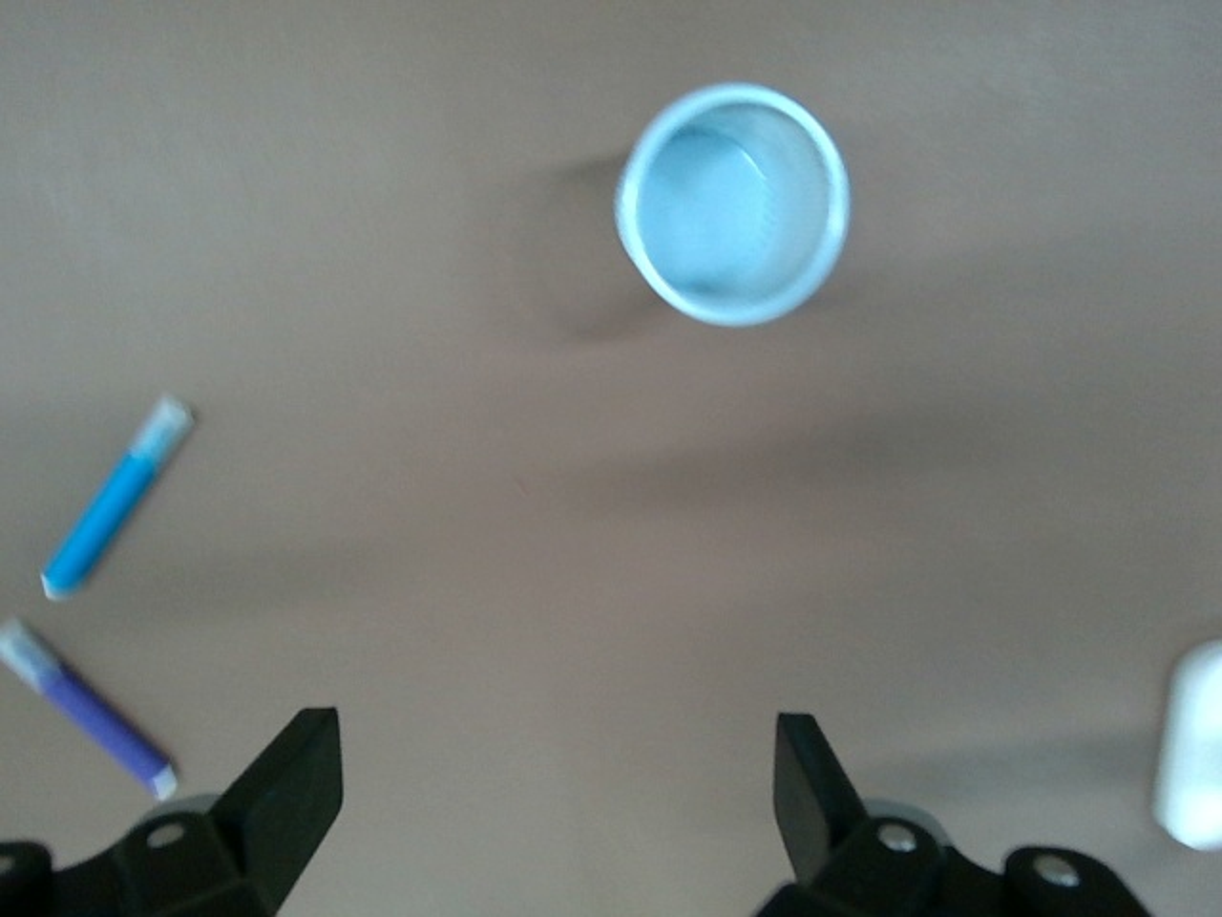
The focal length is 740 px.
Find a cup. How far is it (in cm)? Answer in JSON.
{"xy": [732, 199], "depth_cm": 38.4}
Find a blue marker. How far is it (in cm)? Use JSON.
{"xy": [115, 495], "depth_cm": 39.6}
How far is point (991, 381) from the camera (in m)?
0.429
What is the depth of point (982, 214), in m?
0.399
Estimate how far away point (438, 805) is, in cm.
48.7
